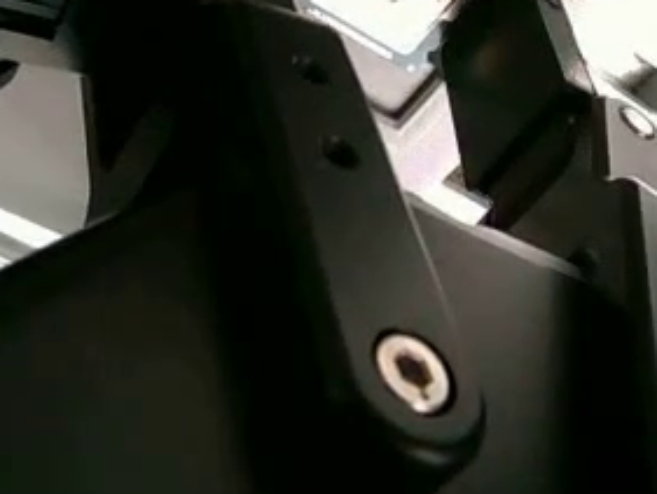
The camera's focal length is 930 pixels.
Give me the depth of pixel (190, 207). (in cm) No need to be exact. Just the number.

8

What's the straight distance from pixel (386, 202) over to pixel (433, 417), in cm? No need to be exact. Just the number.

2

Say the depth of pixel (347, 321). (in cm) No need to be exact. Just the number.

7

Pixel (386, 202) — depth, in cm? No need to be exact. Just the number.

8

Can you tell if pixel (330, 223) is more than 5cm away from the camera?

yep

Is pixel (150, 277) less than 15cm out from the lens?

yep

